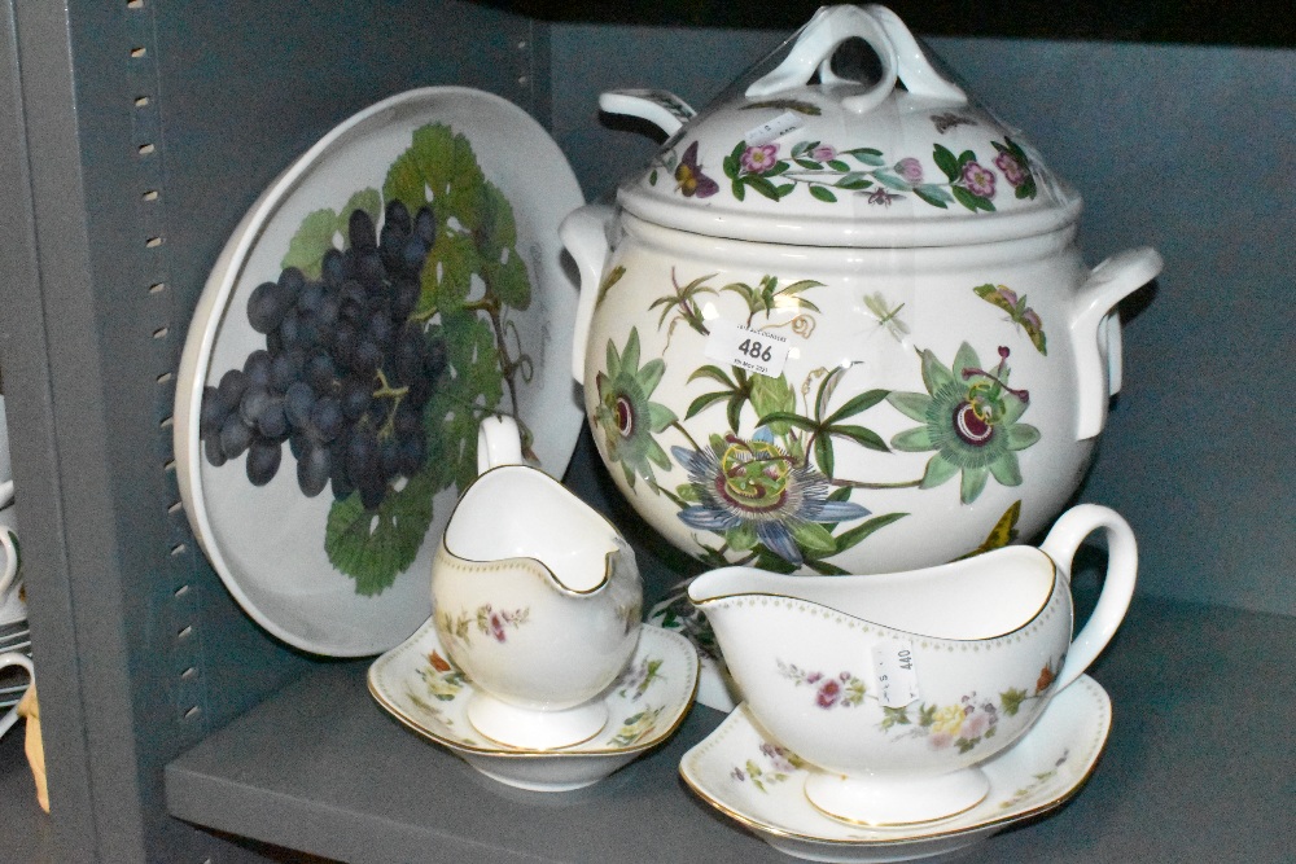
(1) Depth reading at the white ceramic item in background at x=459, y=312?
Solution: 115.3 cm
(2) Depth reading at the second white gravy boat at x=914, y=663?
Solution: 90.4 cm
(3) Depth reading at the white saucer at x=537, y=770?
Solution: 98.7 cm
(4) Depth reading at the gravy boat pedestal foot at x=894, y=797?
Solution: 94.1 cm
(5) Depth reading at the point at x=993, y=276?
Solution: 96.3 cm
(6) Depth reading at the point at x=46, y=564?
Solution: 97.2 cm
